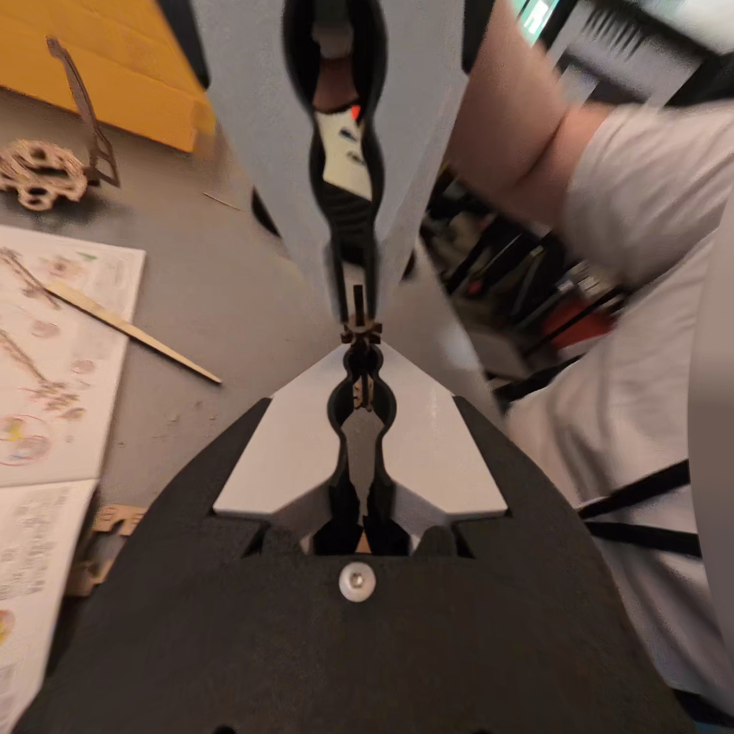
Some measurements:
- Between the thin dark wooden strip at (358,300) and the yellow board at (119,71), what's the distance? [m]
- About 0.324 m.
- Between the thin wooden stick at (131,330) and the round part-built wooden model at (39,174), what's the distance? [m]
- About 0.129 m.
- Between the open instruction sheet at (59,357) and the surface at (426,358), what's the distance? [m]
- About 0.245 m.
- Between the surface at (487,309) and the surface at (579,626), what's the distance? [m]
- About 2.086 m.
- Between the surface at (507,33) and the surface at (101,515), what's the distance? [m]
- About 0.363 m.
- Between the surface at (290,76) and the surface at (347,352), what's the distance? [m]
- About 0.078 m.
